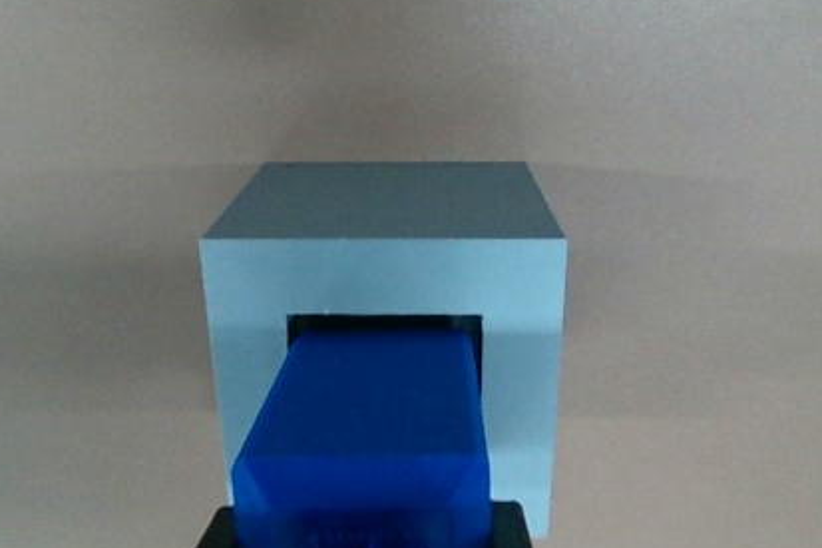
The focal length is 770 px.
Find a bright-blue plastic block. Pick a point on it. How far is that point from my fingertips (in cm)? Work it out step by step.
Where the fingertips would meet: pixel (374, 522), depth ≈ 15.5 cm
Bright-blue plastic block: pixel (363, 461), depth ≈ 13.7 cm
Forward = object depth - fingertip depth = 13.7 - 15.5 = -1.8 cm
Right of the fingertips ≈ -0.1 cm
Down from the fingertips ≈ -1.7 cm
Distance = √(forward² + right² + down²) = √((-1.8)² + (-0.1)² + (-1.7)²) = 2.5 cm
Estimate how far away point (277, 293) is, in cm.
19.5
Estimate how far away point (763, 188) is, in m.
0.267
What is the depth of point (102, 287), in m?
0.279
